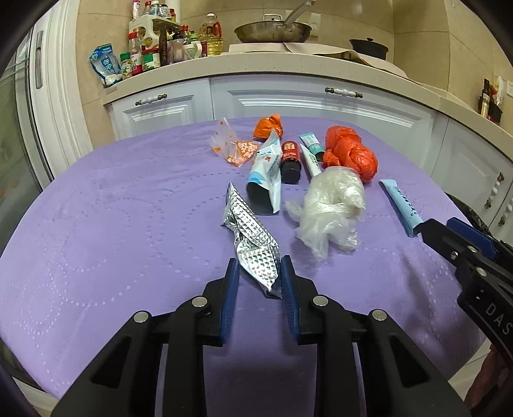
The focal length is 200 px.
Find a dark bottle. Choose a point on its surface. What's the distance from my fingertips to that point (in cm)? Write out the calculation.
Where the fingertips would meet: pixel (259, 266), depth ≈ 13.1 cm
Dark bottle: pixel (290, 160), depth ≈ 20.5 cm
Ahead = object depth − fingertip depth = 20.5 − 13.1 = 7.4 cm
Right of the fingertips ≈ 3.4 cm
Down from the fingertips ≈ -9.4 cm
Total distance = √(ahead² + right² + down²) = √(7.4² + 3.4² + (-9.4)²) = 12.4 cm
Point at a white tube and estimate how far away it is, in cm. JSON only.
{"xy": [311, 157], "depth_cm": 22.0}
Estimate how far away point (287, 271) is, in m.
0.102
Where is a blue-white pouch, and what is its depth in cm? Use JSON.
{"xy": [266, 173], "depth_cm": 17.1}
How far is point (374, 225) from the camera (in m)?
0.156
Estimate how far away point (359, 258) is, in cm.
13.1
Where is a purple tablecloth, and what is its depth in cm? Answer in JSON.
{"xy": [128, 208], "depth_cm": 17.8}
